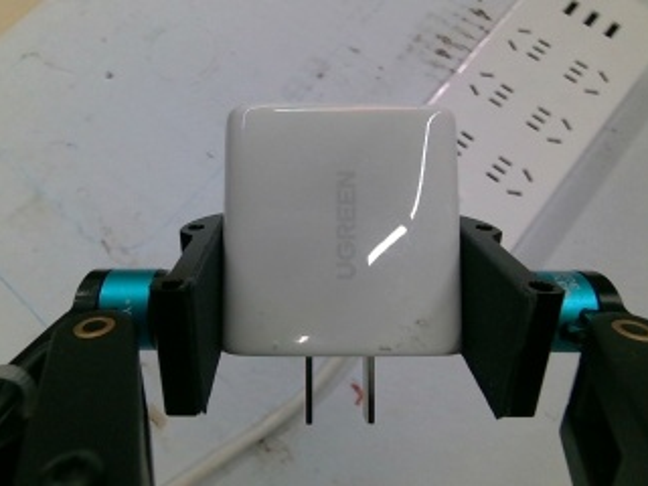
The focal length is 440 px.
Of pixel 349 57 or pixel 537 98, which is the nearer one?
pixel 537 98

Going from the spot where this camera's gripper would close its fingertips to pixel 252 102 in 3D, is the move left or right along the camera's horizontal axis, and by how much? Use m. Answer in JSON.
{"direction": "left", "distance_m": 0.051}

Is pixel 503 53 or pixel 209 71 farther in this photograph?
pixel 209 71

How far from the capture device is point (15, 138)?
284 millimetres

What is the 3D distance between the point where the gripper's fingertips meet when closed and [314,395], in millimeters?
146

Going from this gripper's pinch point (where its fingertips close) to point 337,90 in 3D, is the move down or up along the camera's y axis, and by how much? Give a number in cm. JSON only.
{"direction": "up", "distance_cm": 11.1}

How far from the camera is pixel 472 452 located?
0.761ft

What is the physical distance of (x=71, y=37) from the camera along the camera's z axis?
1.015ft

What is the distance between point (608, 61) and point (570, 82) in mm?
29

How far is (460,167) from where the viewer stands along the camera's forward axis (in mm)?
250

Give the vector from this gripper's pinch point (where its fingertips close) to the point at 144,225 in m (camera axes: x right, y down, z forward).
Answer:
(-0.114, -0.018, 0.153)

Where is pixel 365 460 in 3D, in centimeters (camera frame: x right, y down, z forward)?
(2.1, 11.3, 22.9)

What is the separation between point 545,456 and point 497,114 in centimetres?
18.7

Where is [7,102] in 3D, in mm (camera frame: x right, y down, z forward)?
(-223, -99, 292)

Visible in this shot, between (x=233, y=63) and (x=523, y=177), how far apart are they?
0.664ft

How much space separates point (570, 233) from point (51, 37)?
1.240 ft

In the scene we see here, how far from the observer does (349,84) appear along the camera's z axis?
30.0cm

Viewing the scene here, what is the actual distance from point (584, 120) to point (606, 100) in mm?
20

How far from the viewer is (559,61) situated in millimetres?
273

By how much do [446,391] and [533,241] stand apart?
103 millimetres

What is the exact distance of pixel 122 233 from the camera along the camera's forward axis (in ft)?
0.869

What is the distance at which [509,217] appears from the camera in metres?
0.242

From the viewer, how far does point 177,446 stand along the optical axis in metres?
0.229

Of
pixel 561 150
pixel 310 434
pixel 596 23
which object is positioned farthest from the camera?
pixel 596 23

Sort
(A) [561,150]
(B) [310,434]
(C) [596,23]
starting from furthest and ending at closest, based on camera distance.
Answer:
(C) [596,23] → (A) [561,150] → (B) [310,434]

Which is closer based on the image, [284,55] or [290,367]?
[290,367]

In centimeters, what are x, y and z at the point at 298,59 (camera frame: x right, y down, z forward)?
(-1.8, -12.8, 30.6)
